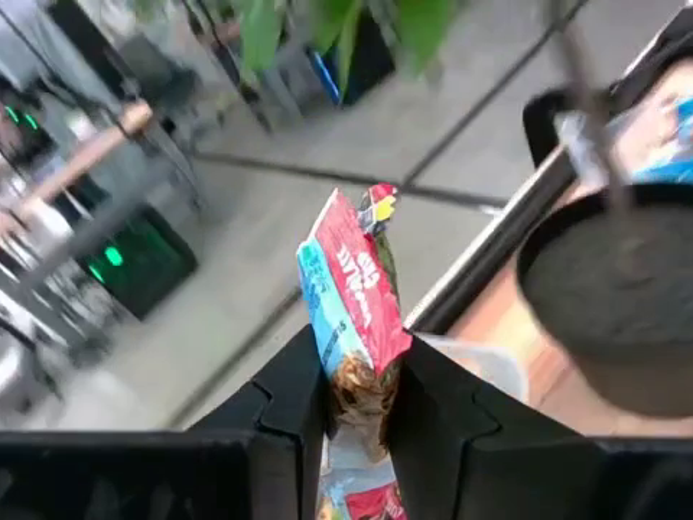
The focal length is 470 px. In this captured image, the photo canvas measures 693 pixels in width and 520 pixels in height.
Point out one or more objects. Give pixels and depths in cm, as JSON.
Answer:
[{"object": "granola bar", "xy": [355, 295], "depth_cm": 8.3}]

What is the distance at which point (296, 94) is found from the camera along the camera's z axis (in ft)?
11.964

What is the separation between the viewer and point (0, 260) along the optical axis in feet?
8.018

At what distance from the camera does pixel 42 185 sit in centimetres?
234.8

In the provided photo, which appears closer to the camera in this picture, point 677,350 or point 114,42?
point 677,350

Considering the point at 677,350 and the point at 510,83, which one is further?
the point at 510,83

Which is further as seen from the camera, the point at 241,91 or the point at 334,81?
the point at 241,91

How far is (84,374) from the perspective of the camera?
8.301ft

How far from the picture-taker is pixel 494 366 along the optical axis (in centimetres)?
27.6

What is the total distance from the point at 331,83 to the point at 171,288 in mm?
1867

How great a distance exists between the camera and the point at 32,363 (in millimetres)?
2756

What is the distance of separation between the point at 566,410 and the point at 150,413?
2056 mm

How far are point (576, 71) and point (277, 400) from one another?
0.197 metres

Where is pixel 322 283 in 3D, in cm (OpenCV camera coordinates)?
(-0.5, 0.4, 8.7)

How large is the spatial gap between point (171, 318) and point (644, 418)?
8.238 feet

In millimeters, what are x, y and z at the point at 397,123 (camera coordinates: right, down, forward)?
(305, -830, 2879)

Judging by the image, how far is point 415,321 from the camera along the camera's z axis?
16.09 inches

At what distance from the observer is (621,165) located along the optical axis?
451mm
